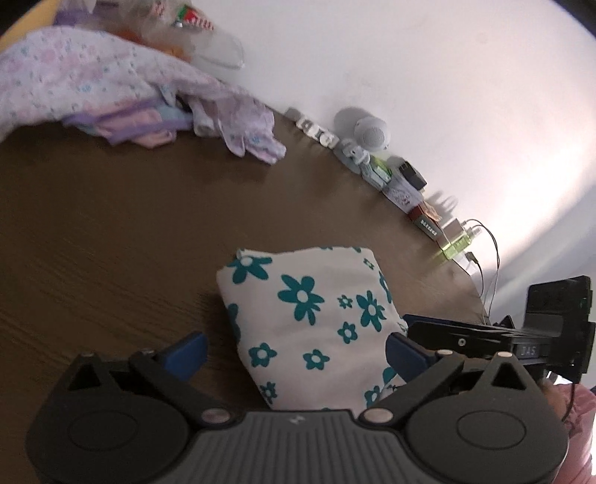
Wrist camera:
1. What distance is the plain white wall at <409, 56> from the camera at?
The distance between the lens and the plain white wall at <409, 56> is 0.446 m.
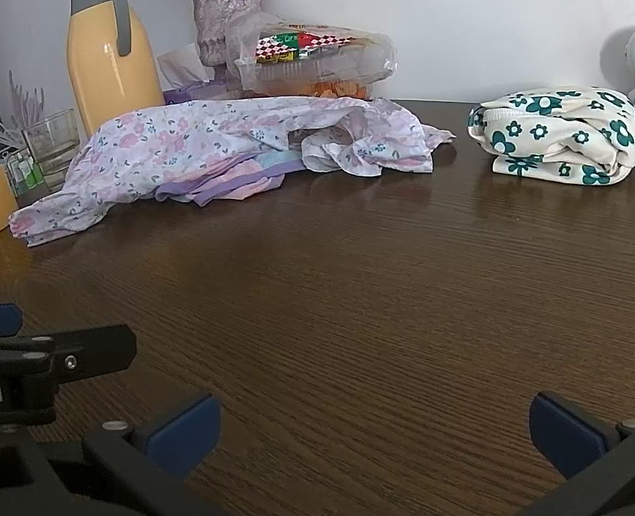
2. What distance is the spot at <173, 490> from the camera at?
The distance between the lens and the spot at <173, 490> is 0.067 m.
